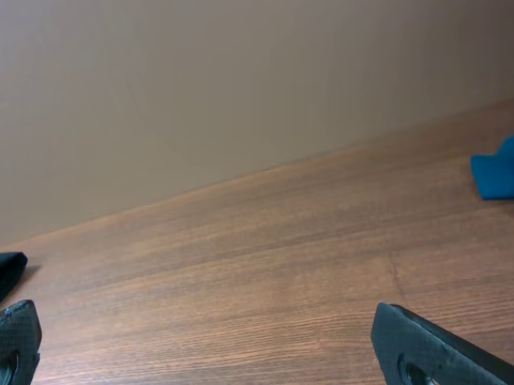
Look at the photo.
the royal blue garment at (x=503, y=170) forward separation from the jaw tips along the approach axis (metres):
0.280
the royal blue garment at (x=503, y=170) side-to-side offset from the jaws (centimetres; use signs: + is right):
31.3
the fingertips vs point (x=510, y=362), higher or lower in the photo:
higher
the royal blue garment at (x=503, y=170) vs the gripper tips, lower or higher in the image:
higher
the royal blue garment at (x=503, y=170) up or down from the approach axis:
down
